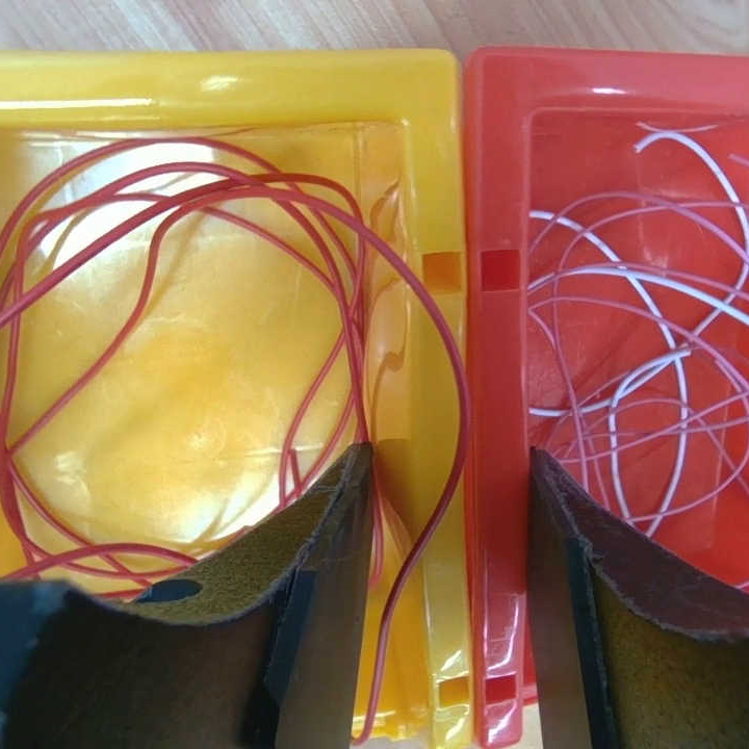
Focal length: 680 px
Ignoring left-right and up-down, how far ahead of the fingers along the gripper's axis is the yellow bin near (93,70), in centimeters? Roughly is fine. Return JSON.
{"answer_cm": 3}

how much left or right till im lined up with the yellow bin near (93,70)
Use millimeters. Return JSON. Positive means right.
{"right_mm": -58}

